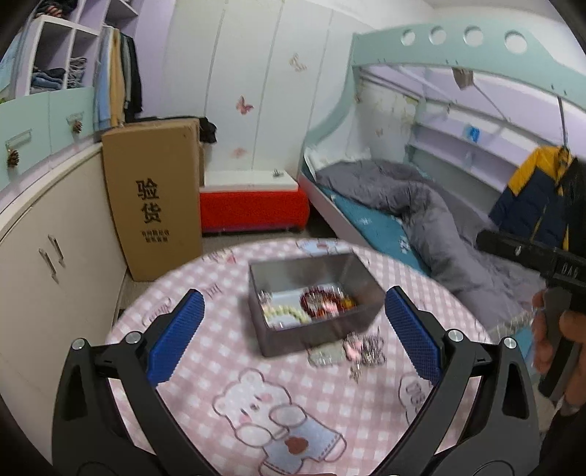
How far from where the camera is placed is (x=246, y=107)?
4.672 ft

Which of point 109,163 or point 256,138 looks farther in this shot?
point 256,138

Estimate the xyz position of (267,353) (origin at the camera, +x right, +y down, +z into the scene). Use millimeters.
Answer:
(-29, 135, 212)

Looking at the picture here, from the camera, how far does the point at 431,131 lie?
68.16 inches

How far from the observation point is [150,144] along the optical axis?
2.420 ft

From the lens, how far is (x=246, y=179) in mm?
1503

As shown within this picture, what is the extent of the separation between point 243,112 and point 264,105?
6.58 inches

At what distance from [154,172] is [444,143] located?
216.3 cm

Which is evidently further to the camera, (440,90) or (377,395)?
(440,90)

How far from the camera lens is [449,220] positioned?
2.862 ft

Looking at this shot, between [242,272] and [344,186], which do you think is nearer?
[242,272]

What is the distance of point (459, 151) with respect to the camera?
4.814 ft

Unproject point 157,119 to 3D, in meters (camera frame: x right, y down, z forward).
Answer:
(-0.891, -0.691, 1.152)

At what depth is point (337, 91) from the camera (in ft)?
5.05

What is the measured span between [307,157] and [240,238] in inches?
30.53

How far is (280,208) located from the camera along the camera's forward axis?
5.049ft

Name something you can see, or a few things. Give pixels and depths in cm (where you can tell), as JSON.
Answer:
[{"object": "red bench", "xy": [253, 205], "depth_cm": 145.4}, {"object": "pink checked cloth", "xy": [293, 403], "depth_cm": 17.6}, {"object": "pale green bead bracelet", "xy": [285, 311]}, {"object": "pink charm", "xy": [352, 351], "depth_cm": 23.0}, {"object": "grey quilt", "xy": [432, 220], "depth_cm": 90.0}, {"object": "grey metal tin", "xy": [315, 319]}]

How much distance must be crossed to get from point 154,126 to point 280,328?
937mm
